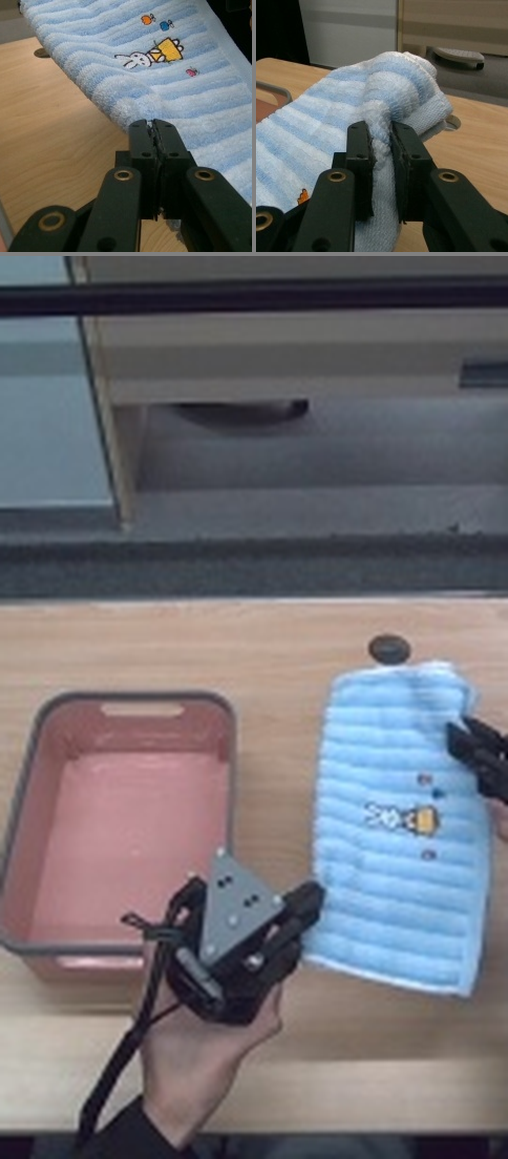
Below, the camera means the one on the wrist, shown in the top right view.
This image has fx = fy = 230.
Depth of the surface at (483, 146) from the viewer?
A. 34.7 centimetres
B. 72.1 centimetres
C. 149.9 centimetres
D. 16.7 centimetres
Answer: A
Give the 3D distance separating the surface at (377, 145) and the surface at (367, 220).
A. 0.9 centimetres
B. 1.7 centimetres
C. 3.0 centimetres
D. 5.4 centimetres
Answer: C
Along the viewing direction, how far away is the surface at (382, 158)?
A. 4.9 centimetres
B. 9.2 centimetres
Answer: B
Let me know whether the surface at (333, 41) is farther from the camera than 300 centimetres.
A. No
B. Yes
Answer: A
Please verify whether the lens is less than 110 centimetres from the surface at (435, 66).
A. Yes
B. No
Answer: B
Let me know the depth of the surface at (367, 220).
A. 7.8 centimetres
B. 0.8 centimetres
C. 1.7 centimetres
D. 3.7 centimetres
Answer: A
